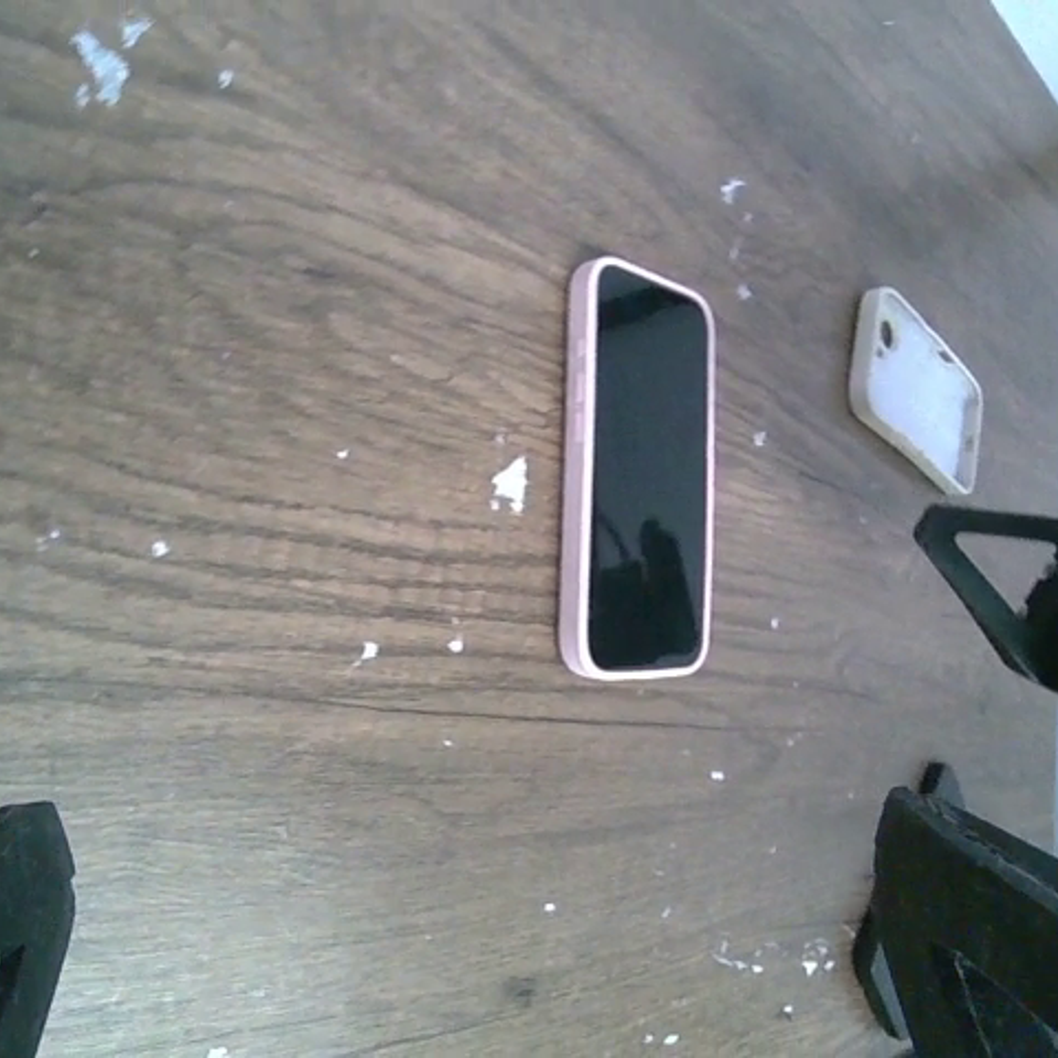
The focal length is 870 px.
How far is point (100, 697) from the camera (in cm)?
20.1
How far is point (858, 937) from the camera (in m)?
0.446
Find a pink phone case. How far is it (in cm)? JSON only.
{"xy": [580, 375], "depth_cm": 30.2}
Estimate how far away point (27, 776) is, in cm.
19.0
